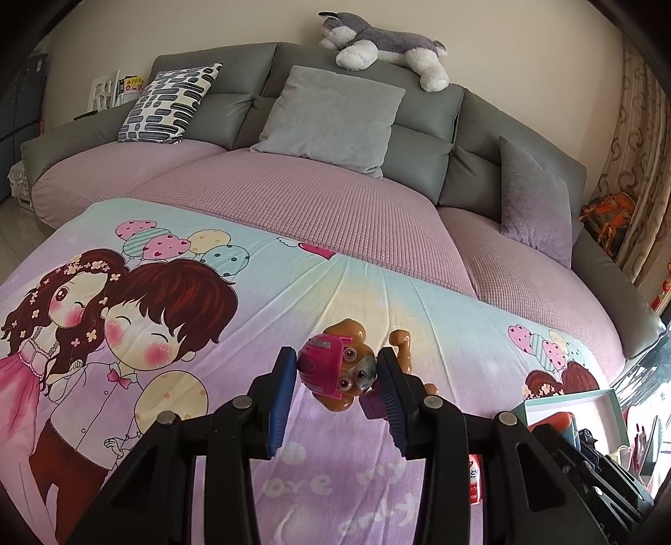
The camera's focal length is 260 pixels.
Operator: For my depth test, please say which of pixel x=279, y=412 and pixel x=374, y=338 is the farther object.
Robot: pixel x=374, y=338
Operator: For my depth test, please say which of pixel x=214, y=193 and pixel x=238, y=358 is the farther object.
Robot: pixel x=214, y=193
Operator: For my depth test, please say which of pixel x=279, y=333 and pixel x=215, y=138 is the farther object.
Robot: pixel x=215, y=138
